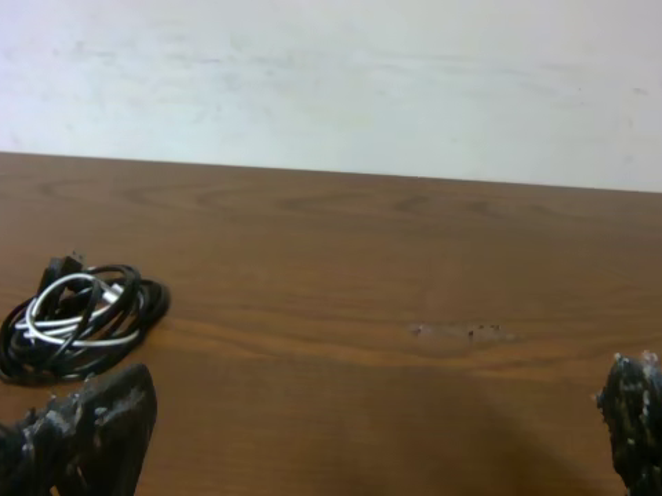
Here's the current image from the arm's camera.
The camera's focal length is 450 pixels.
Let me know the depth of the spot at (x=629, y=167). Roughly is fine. 0.55 metres, roughly.
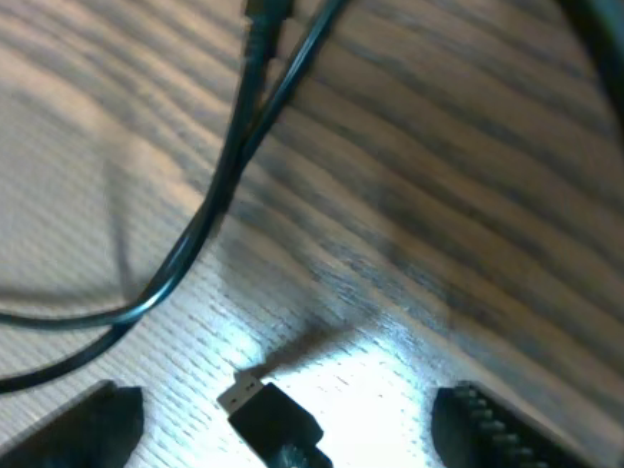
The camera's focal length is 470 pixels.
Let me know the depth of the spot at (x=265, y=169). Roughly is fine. 0.12 metres, roughly.
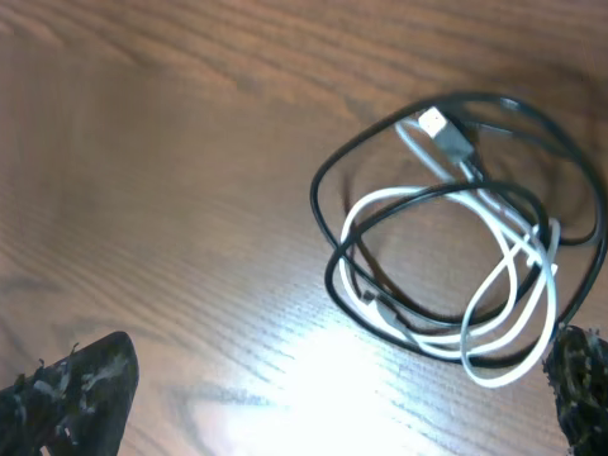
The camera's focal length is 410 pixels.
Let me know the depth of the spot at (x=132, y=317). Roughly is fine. 0.31 metres, roughly.
